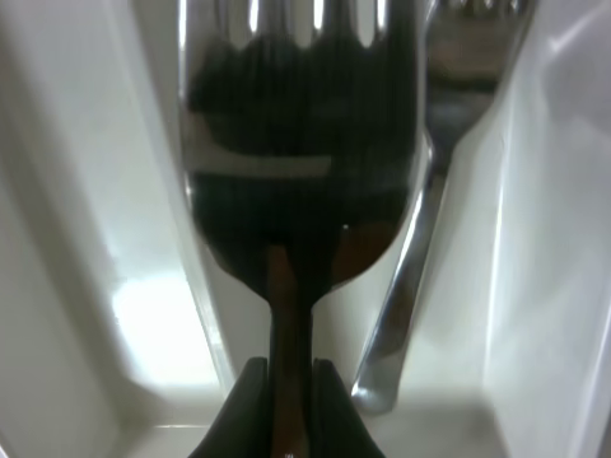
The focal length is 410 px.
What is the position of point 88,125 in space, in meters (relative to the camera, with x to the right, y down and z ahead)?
(-0.075, -0.036, 0.139)

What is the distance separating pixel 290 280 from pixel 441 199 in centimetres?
7.8

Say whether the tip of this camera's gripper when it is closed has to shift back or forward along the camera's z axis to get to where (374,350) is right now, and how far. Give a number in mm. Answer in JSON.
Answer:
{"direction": "forward", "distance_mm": 76}

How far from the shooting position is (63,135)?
142 mm

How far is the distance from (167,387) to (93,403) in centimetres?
3.6

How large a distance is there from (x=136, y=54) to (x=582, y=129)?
0.136m

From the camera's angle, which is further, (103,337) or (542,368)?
(103,337)

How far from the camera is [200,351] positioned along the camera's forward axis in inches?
7.18

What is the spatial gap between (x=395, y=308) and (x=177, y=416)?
12.6cm

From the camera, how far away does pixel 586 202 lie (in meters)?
0.133

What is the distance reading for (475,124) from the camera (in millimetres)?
125

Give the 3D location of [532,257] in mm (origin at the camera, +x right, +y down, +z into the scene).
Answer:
(77, 10, 143)

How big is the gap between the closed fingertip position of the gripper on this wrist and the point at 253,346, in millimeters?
86

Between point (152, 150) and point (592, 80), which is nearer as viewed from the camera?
point (592, 80)

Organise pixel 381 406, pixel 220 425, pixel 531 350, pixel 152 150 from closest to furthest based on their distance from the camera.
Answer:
pixel 220 425, pixel 152 150, pixel 531 350, pixel 381 406

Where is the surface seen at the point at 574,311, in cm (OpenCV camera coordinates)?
(9.6, 2.9, 15.1)

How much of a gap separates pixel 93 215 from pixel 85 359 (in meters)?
0.077

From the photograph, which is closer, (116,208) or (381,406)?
(116,208)

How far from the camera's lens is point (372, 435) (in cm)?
18.9

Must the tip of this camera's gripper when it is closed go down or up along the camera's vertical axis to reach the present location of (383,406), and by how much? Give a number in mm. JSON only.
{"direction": "down", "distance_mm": 44}

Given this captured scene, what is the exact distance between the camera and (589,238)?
13.8 centimetres

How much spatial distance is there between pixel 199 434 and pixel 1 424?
86mm

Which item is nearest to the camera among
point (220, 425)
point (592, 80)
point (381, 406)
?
point (220, 425)

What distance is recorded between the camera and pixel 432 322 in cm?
16.1

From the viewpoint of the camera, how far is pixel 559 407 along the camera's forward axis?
0.172 meters

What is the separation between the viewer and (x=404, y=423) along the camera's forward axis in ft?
0.614

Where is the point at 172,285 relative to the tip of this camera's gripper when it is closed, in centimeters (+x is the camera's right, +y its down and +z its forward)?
(-5.0, -1.1, 7.2)
